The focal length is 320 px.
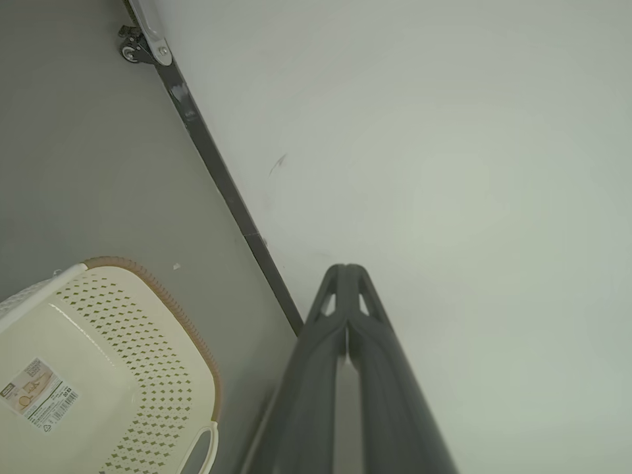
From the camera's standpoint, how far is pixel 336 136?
662mm

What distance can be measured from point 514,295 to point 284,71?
73.6 cm

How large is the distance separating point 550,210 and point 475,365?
1.741 feet

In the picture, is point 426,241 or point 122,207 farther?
point 426,241

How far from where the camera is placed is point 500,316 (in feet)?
2.61

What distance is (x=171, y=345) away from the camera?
47.1cm

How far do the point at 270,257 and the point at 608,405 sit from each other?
3.643ft

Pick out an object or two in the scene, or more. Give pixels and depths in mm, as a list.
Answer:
- basket [74, 375]: 450 mm

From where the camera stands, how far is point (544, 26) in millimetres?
468

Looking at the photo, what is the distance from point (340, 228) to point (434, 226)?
0.22m

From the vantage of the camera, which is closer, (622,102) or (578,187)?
(622,102)

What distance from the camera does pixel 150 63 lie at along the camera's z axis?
24.80 inches

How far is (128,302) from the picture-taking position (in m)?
0.44

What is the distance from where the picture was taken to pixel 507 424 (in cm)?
103.5

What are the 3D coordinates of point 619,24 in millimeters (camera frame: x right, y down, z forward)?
(482, -341, 433)

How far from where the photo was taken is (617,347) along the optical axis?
74.8cm

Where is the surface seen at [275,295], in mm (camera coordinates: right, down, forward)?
(-113, 170, 948)

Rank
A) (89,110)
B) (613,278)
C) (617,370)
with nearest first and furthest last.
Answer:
(89,110) < (613,278) < (617,370)
